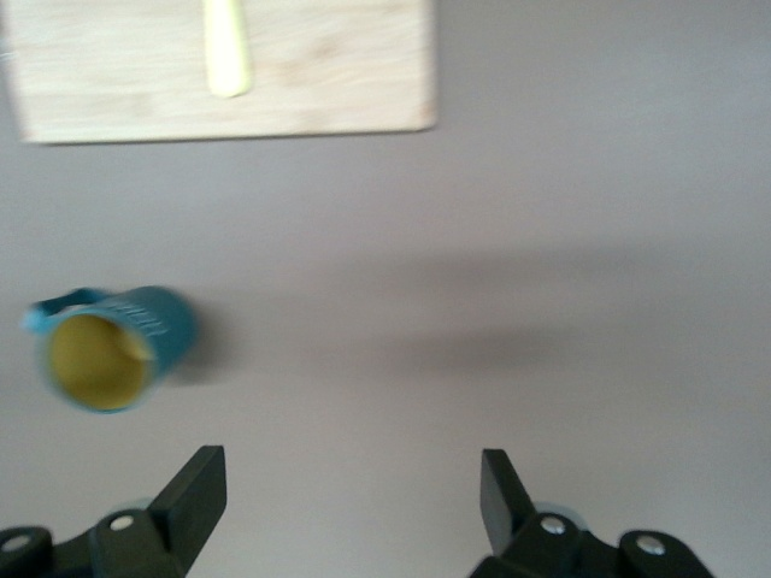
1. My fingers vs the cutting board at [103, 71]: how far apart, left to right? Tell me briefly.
Something like 8.7in to the left.
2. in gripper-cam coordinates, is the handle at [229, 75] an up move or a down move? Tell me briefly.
Shift up, then it points at the handle at [229, 75].
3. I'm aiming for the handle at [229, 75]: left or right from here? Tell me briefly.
Left, I think.
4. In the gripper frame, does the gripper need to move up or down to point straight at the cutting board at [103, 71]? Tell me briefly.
Shift up.
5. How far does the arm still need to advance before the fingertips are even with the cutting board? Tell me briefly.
9.5in forward.
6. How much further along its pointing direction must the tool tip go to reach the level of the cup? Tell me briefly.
Roughly 10.4in.
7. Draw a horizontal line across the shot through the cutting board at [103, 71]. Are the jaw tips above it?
No.
